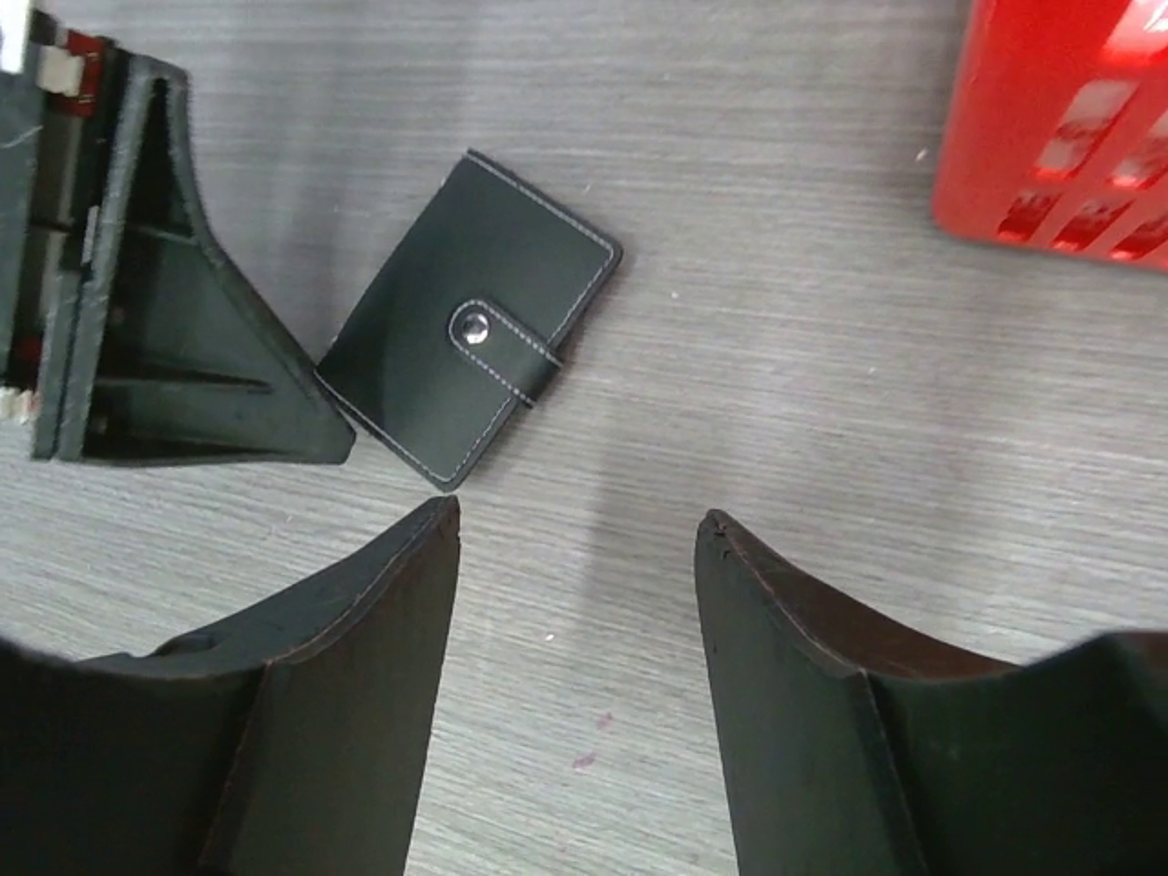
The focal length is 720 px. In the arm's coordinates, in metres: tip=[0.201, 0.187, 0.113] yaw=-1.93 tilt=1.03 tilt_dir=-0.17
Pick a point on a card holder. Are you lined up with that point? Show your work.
Card holder: pixel (451, 342)
Spot straight below the gripper: (665, 527)
Error right in the picture ~ -0.071 m
Error up in the picture ~ 0.063 m
Picture right, in the arm's axes = (cos(yaw), sin(yaw)) = (cos(-1.93), sin(-1.93)) = (-0.352, -0.936)
Picture up, in the arm's axes = (-sin(yaw), cos(yaw)) = (0.936, -0.352)
Move = error right * picture right + error up * picture up = -0.071 * (-0.352, -0.936) + 0.063 * (0.936, -0.352) = (0.084, 0.044) m
Target = tip + move = (0.201, 0.187) + (0.084, 0.044) = (0.285, 0.231) m
Distance to move = sqrt(0.084**2 + 0.044**2) = 0.095 m
Lined up (within 0.02 m)? 0.095 >= 0.02, so no
